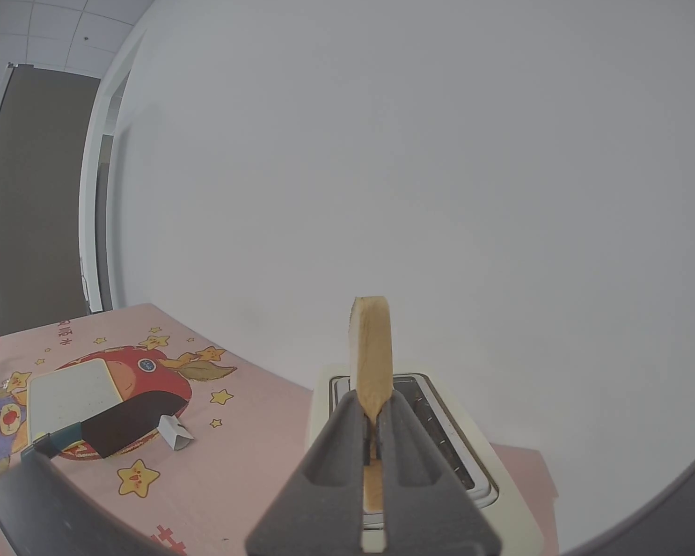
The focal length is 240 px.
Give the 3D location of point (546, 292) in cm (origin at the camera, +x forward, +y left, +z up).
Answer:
(23.4, -23.6, -2.0)

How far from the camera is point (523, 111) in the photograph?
0.696ft

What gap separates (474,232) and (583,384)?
0.849 feet

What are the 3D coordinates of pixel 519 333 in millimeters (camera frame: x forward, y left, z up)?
(255, -212, -72)

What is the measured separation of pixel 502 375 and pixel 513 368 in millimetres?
18

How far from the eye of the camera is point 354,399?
8.1cm

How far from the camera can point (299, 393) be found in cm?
42.4

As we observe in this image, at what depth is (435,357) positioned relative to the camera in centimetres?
31.0

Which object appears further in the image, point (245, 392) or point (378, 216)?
point (245, 392)

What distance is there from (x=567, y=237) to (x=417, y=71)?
11.83 inches

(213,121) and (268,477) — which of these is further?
(213,121)

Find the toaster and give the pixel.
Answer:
(449, 459)

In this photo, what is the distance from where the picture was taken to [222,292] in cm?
52.7

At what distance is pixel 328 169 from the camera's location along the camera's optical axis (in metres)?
0.354

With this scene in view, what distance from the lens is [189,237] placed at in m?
0.579

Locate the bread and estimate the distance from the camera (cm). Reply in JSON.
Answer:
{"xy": [369, 356], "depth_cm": 8.1}

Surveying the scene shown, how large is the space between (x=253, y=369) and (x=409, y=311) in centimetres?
36.1

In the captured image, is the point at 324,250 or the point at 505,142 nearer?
the point at 505,142

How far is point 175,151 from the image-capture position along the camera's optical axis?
58.7cm
